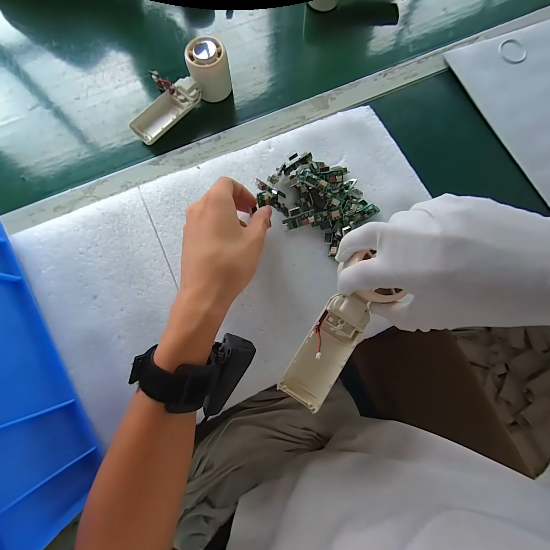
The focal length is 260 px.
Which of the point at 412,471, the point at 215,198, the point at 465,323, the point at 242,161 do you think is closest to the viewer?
the point at 465,323

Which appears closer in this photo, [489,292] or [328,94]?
[489,292]

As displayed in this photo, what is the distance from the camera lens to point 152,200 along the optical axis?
0.310 m

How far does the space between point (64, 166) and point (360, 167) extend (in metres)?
0.409

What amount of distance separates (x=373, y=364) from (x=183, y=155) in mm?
528

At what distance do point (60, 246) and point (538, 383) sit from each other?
102.2 centimetres

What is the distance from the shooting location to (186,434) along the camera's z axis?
0.209 meters

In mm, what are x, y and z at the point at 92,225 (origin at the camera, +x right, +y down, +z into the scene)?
(-214, -58, 304)

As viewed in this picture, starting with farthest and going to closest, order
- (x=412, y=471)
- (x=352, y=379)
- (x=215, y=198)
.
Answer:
(x=352, y=379) > (x=412, y=471) > (x=215, y=198)

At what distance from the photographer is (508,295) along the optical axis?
0.158m

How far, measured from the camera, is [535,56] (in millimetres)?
411

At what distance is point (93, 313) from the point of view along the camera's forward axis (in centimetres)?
28.1

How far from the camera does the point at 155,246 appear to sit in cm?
29.8

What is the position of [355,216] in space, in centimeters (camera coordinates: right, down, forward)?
(9.5, -6.8, 30.2)

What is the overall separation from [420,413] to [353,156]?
46.0 cm

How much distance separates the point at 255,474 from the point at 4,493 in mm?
262

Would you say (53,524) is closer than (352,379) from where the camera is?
Yes

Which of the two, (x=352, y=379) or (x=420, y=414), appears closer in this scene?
(x=420, y=414)

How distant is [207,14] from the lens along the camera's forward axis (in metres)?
0.483

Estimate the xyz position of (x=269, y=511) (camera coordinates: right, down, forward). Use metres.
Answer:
(-0.006, 0.245, 0.268)

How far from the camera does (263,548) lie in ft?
0.749

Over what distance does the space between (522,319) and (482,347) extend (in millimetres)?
584

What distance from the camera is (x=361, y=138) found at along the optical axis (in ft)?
1.138
